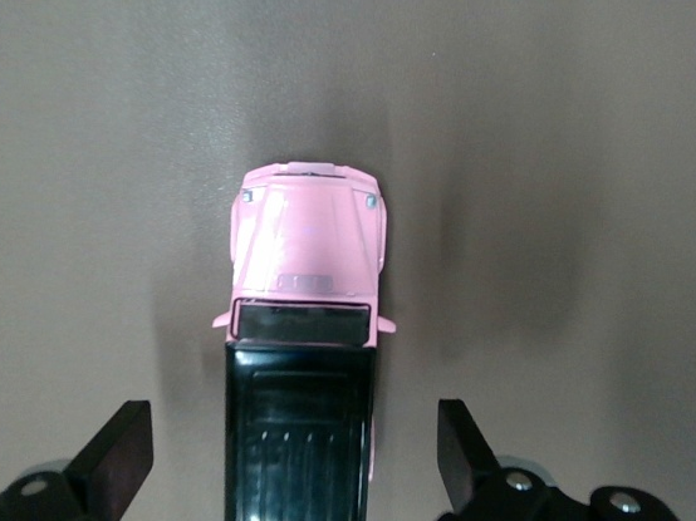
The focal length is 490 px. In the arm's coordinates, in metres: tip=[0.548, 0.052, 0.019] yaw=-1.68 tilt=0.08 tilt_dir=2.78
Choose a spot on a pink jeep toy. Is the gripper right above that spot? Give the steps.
Pink jeep toy: at (304, 323)
Where the gripper would land: (296, 409)
Error right in the picture ≈ 0.005 m
Error up in the picture ≈ 0.036 m
Picture right, in the arm's axes = (cos(yaw), sin(yaw)) = (cos(-1.68), sin(-1.68)) = (-0.109, -0.994)
Picture up, in the arm's axes = (-sin(yaw), cos(yaw)) = (0.994, -0.109)
Move = error right · picture right + error up · picture up = 0.005 · (-0.109, -0.994) + 0.036 · (0.994, -0.109) = (0.035, -0.009) m
New position = tip + move = (0.548, 0.052) + (0.035, -0.009) = (0.583, 0.043) m
Length of the move = √(0.035² + (-0.009)²) = 0.036 m
Lined up (within 0.02 m)? 0.036 ≥ 0.02, so no
